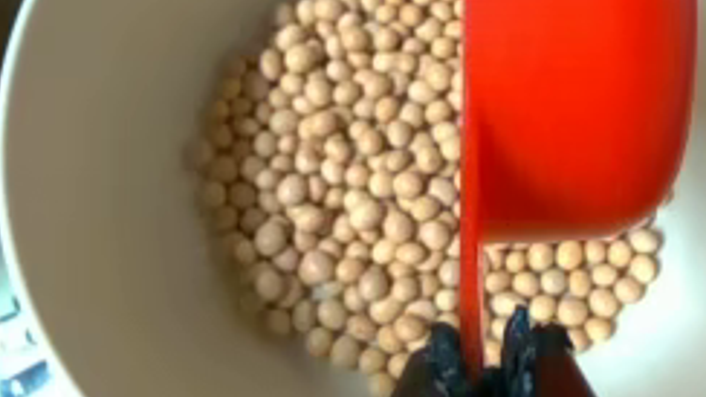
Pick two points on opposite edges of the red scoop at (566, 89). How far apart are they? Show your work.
Real span ~ 2.8 cm
Endpoints: (461, 87), (693, 92)
Apparent span = sqrt((693 - 461)**2 + (92 - 87)**2) = 232 px
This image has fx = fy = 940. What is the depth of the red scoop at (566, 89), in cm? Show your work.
Depth = focal length * real span / apparent span = 940 * 2.8 / 232 = 11.3 cm
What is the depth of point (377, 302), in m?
0.219
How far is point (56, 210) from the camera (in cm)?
18.2
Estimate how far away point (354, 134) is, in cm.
23.3
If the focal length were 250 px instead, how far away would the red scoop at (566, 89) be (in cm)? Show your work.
Depth = focal length * real span / apparent span = 250 * 2.8 / 232 = 3.0 cm
